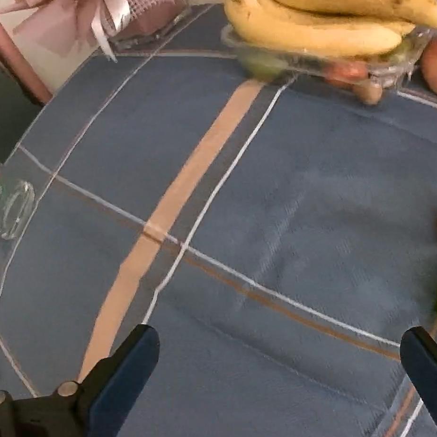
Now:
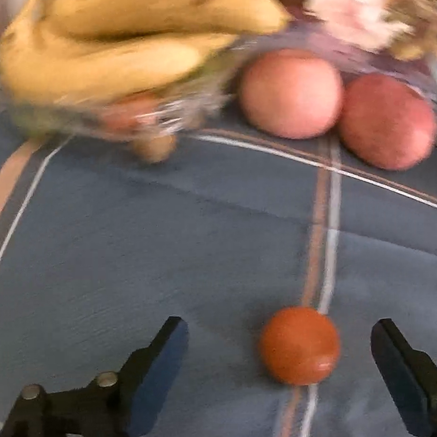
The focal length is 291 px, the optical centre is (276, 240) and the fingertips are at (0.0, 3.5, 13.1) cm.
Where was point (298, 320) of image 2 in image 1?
out of view
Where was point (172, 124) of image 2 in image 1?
[386, 81]
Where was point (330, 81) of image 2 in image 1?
out of view
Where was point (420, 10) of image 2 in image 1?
out of view
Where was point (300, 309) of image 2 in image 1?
out of view
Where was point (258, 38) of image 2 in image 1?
[434, 30]
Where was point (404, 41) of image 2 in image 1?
out of view
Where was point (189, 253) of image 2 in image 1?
[396, 162]
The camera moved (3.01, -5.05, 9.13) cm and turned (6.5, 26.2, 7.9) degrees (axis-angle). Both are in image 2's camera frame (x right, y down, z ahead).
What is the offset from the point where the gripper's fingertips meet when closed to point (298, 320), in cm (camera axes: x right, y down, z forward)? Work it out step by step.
Match in image 1: out of view, so can't triangulate
Estimated depth ≈ 12.3 cm
Right of the camera = (x - centre x) × depth / focal length = (298 - 276) × 12.3 / 291 = 0.9 cm
Down from the camera = (y - centre y) × depth / focal length = (320 - 240) × 12.3 / 291 = 3.4 cm
From the fingertips = (right, down, depth) - fingertips = (0.9, 3.4, 12.3) - (0.0, 3.5, 13.1) = (0.9, -0.1, -0.8) cm
Between the fingers? yes
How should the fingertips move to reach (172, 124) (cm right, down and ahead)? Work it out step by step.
Match in image 1: (386, 81)
Lens distortion: too large to triangulate
Estimated depth ≈ 13.8 cm
Right of the camera ≈ -5.5 cm
Down from the camera ≈ -6.1 cm
From the fingertips = (right, down, depth) - fingertips = (-5.5, -6.1, 13.8) - (0.0, 3.5, 13.1) = (-5.5, -9.6, 0.7) cm
Between the fingers? no
